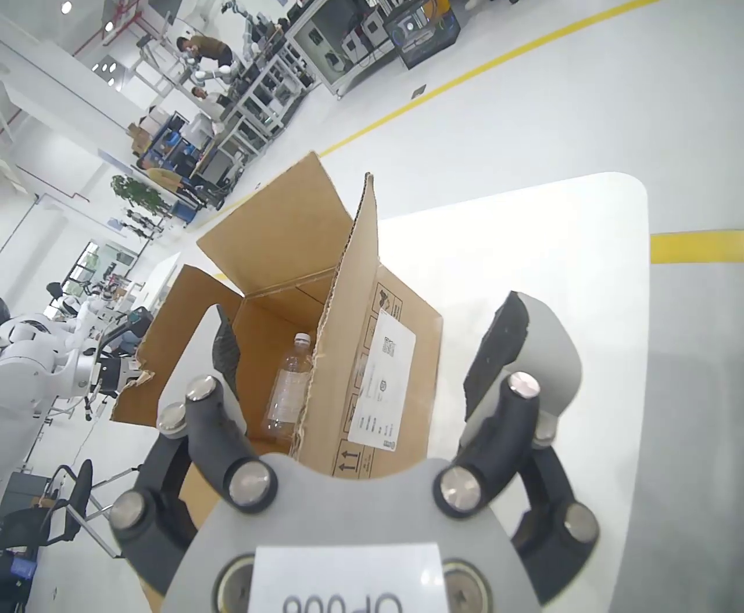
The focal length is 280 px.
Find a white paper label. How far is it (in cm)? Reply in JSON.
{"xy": [378, 414], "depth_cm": 26.7}
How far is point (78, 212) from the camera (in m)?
5.172
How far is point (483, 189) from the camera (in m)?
1.295
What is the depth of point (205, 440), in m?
0.066
